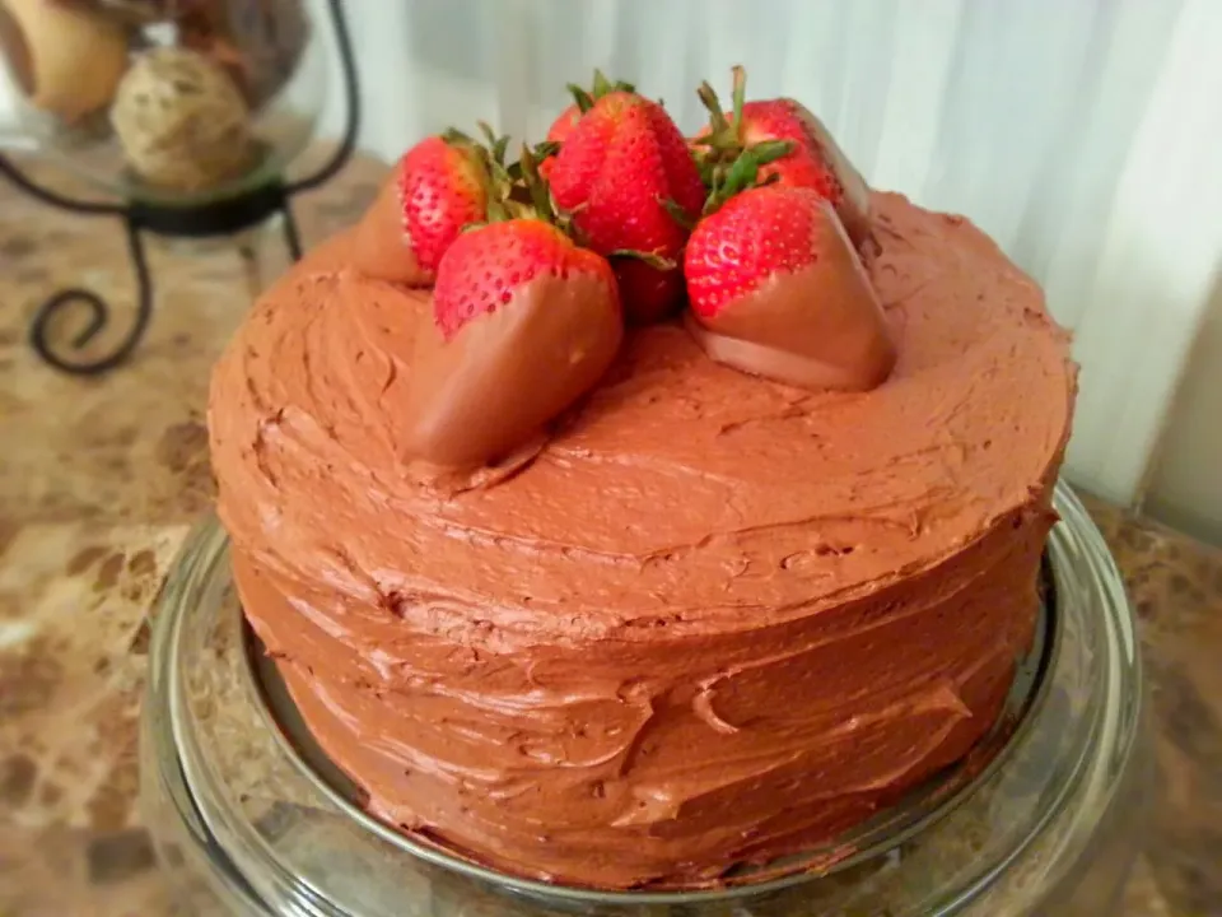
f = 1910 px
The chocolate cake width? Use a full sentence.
The span of the chocolate cake from edge to edge is 0.19 m.
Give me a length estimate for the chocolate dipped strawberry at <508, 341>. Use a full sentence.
At full length, the chocolate dipped strawberry at <508, 341> measures close to 0.06 m.
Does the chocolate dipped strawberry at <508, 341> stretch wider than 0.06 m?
no
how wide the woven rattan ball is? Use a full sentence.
The woven rattan ball measures 0.05 m across.
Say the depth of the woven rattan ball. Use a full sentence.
Seen from the camera, the woven rattan ball lies at a depth of 0.67 m.
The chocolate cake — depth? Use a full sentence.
The chocolate cake has a depth from the camera of 0.44 m.
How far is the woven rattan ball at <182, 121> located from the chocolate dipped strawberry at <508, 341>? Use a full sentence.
From the woven rattan ball at <182, 121> to the chocolate dipped strawberry at <508, 341> it is 0.27 m.
